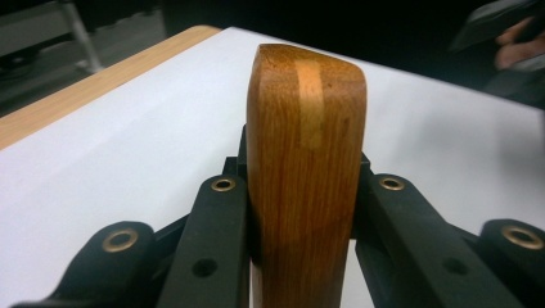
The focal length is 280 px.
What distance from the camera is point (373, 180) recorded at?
8.1 cm

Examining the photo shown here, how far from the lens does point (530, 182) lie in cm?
28.5

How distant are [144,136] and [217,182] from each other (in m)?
0.264

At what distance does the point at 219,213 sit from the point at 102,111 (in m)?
0.343

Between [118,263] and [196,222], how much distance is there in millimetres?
17

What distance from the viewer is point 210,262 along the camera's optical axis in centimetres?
5.4

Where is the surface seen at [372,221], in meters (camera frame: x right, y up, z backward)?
(0.027, -0.018, -0.075)

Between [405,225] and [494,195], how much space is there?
0.285m

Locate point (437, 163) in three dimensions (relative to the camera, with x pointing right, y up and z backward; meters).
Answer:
(0.179, -0.010, -0.302)

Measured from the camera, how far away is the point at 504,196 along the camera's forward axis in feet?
0.890

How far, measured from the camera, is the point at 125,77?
1.407 feet

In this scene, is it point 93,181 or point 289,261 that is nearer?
point 289,261

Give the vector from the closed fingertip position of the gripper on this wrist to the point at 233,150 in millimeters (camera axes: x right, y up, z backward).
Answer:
(-47, -1, -194)

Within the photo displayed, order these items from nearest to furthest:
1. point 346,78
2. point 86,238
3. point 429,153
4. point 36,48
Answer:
point 346,78, point 86,238, point 429,153, point 36,48

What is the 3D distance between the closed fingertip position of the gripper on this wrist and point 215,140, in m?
0.216

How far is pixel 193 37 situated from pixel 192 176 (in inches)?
14.44

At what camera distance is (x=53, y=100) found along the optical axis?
1.259ft

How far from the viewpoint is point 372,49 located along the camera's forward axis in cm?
52.4

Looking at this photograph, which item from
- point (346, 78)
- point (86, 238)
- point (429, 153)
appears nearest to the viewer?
point (346, 78)

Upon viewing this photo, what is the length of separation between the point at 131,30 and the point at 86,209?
2.293m

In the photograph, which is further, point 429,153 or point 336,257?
point 429,153

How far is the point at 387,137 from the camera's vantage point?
328 mm

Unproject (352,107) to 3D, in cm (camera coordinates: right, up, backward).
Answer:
(1.9, 1.1, -6.8)

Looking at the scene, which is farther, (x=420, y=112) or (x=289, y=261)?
(x=420, y=112)

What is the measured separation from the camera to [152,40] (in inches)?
78.24

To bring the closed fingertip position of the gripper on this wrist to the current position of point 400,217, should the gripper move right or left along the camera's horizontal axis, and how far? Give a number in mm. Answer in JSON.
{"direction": "right", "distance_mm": 25}

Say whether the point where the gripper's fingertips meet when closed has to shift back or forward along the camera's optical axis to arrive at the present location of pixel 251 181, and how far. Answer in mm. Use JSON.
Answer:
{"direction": "back", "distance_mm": 32}
